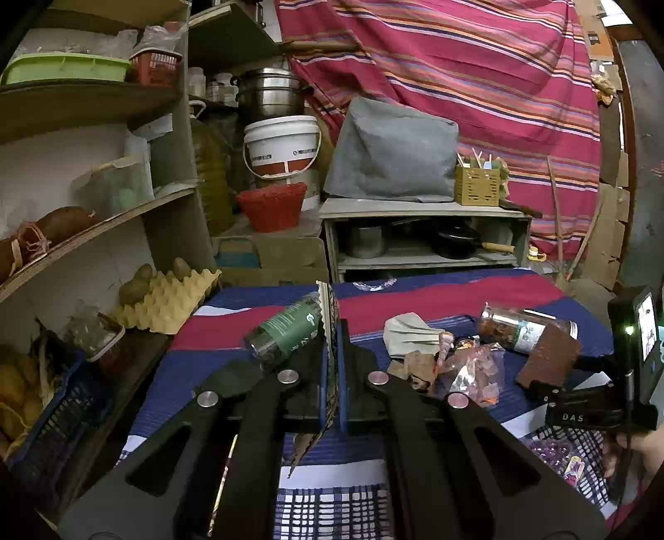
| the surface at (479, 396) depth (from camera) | 18 centimetres |
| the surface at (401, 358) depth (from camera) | 29 centimetres |
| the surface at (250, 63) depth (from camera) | 88 centimetres |
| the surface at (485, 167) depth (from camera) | 75 centimetres |
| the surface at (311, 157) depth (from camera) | 90 centimetres |
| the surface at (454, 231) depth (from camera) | 82 centimetres |
